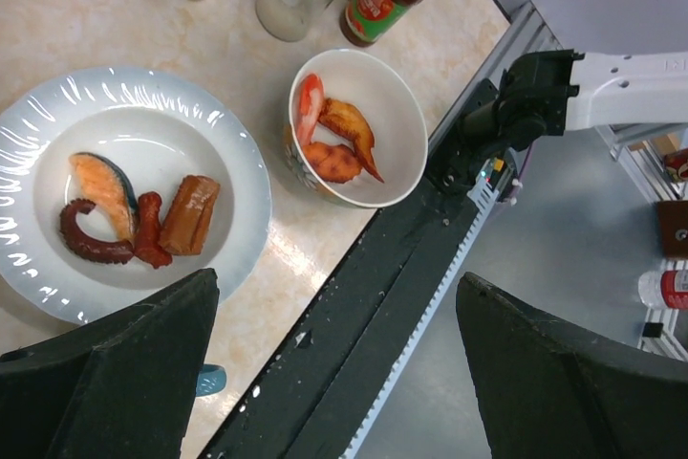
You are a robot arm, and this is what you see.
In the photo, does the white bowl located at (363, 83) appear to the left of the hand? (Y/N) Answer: N.
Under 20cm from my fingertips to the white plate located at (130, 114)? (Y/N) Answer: N.
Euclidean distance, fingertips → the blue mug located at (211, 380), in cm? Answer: Roughly 17.6cm.
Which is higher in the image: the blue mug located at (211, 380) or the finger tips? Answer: The finger tips.
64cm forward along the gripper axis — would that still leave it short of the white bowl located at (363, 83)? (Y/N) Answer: N.
